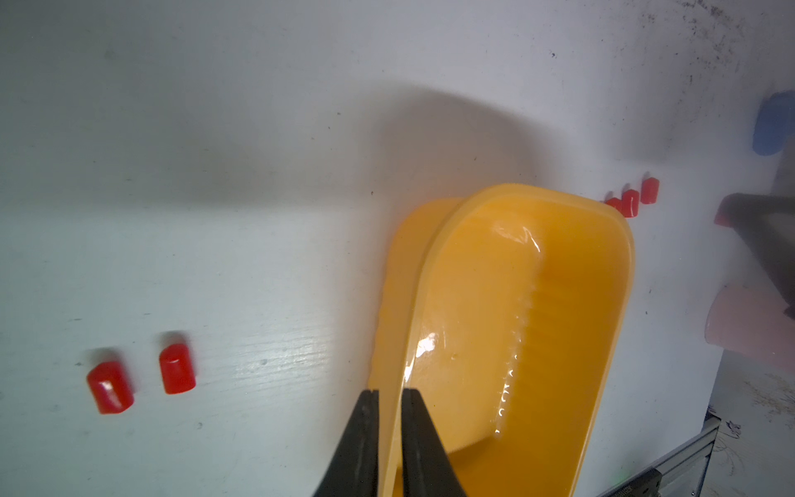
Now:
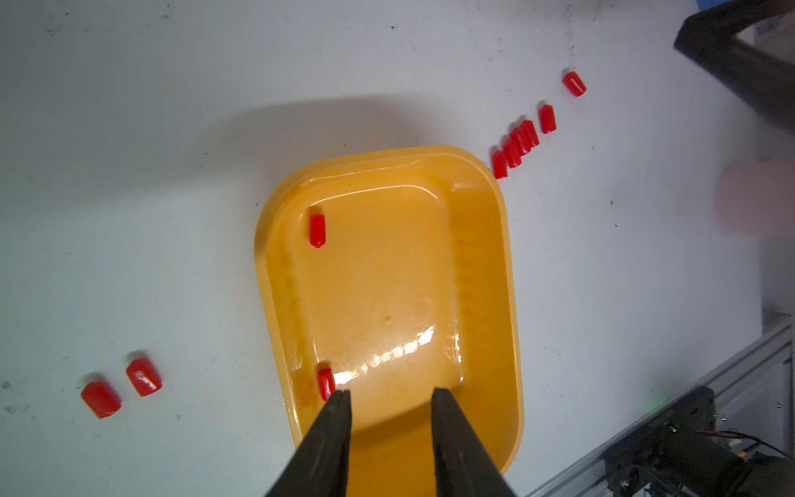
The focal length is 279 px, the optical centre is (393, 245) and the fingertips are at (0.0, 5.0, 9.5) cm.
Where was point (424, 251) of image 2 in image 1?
[506, 293]
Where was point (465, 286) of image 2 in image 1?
[533, 341]
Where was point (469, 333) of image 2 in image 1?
[521, 388]
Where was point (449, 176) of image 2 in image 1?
[573, 230]
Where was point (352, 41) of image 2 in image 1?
[515, 51]
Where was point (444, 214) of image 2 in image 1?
[537, 262]
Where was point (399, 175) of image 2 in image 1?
[518, 212]
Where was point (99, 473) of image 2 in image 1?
[72, 483]
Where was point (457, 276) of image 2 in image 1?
[527, 328]
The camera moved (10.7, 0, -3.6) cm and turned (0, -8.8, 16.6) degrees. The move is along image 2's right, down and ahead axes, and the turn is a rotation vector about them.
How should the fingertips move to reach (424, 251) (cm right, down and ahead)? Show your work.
Match in image 1: (506, 293)
Lens distortion: small
Corrected for the turn = (506, 293) rotated by (0, 8.8, -16.6) degrees = (569, 253)
Disparity in x = 569 - 424 = 145 px
Pixels from centre = 569 - 393 = 176 px
Depth = (focal length * move right - pixels from centre * move ahead) / disparity = (279 * 10.7 - 176 * (-3.6)) / 145 = (2985.3 - (-633.6)) / 145 = 3618.9 / 145 = 25.0 cm
Right of the camera = (x - centre x) * depth / focal length = (424 - 393) * 25.0 / 279 = 2.8 cm
Down from the camera = (y - centre y) * depth / focal length = (251 - 245) * 25.0 / 279 = 0.5 cm
From the fingertips = (right, down, depth) - fingertips = (2.8, 0.5, 25.0) - (0.0, 5.0, 9.5) = (2.8, -4.5, 15.5) cm
Would closing now pinch that exact spot? no
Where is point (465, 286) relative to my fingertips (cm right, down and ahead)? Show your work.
Match in image 1: (533, 341)
Lens distortion: small
Corrected for the turn = (533, 341) rotated by (0, 8.8, -16.6) degrees = (616, 296)
Disparity in x = 616 - 465 = 151 px
Pixels from centre = 616 - 393 = 223 px
Depth = (focal length * move right - pixels from centre * move ahead) / disparity = (279 * 10.7 - 223 * (-3.6)) / 151 = (2985.3 - (-802.8)) / 151 = 3788.1 / 151 = 25.1 cm
Right of the camera ≈ 6.5 cm
Down from the camera ≈ 3.5 cm
From the fingertips = (right, down, depth) - fingertips = (6.5, 3.5, 25.1) - (0.0, 5.0, 9.5) = (6.5, -1.5, 15.6) cm
Would closing now pinch that exact spot? no
